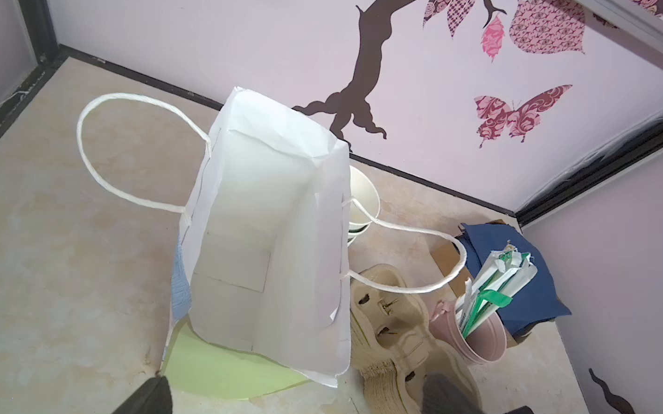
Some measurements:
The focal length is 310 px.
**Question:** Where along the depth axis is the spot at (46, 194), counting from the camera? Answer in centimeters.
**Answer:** 40.0

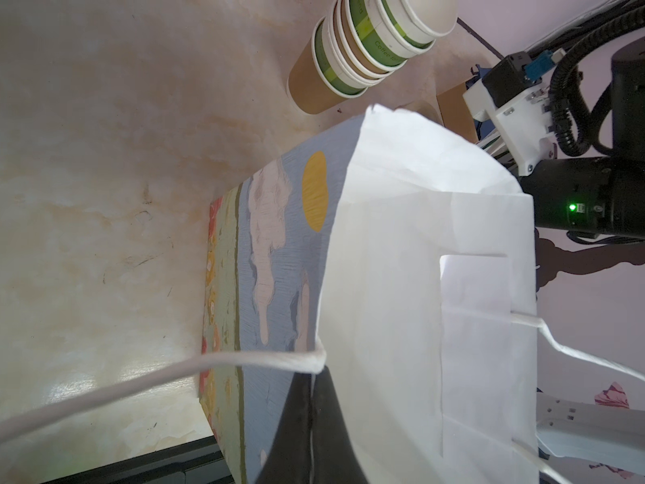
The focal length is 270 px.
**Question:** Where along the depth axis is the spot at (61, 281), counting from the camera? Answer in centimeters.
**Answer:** 23.7

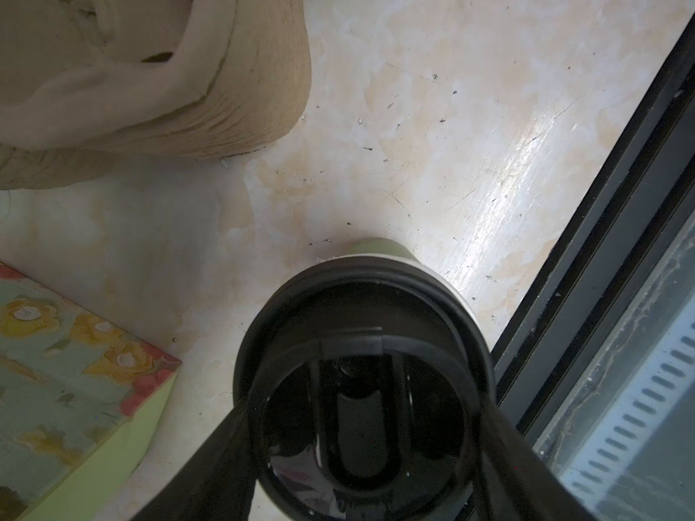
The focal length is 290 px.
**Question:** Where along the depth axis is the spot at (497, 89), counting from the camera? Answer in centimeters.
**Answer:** 17.9

